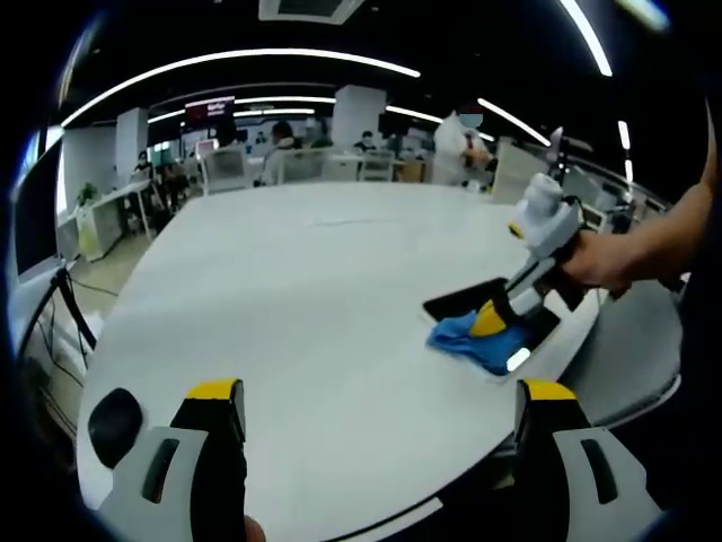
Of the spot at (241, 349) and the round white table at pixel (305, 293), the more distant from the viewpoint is the round white table at pixel (305, 293).
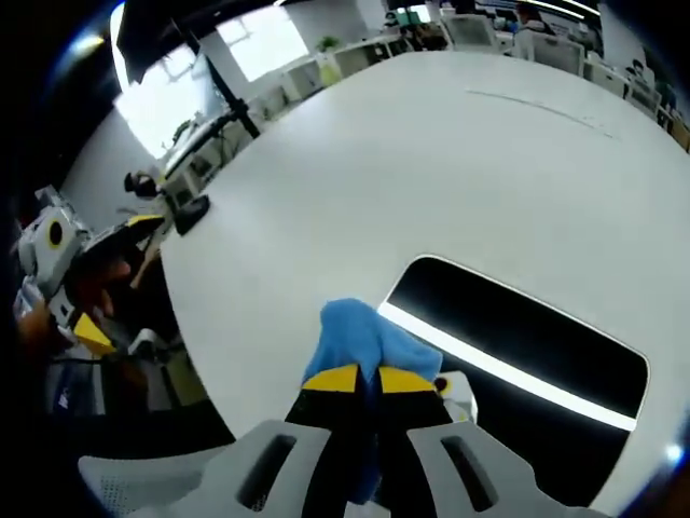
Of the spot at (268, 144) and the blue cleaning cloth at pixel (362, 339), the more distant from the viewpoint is the spot at (268, 144).
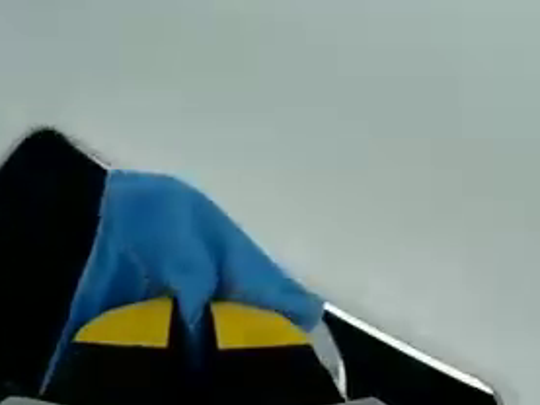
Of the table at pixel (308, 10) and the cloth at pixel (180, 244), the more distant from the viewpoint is the table.
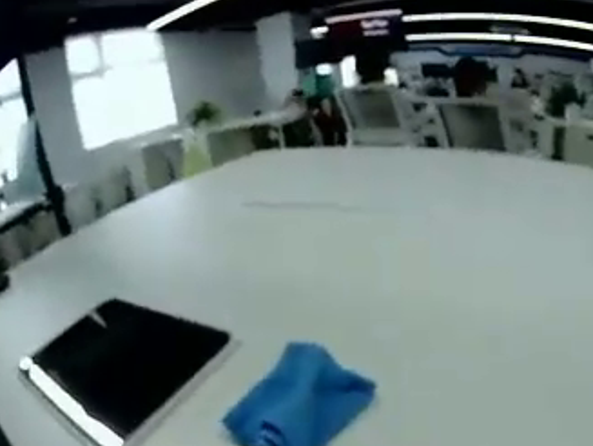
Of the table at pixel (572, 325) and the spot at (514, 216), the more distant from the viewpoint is the spot at (514, 216).
